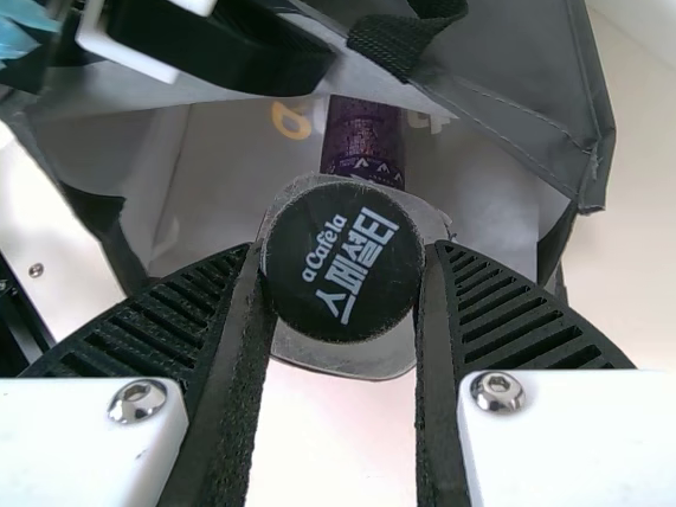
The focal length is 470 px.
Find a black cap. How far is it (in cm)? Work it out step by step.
Position in the image: (345, 257)
Endpoints: (325, 184), (363, 340)
Size in pixels = √((363 - 325)² + (340 - 184)²) = 161 px
True size ≈ 3.8 cm
Distance from the camera = focal length × true size / size in pixels = 470 × 3.8 / 161 = 11.1 cm
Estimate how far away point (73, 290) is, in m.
0.443
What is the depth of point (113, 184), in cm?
20.8
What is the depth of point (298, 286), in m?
0.107
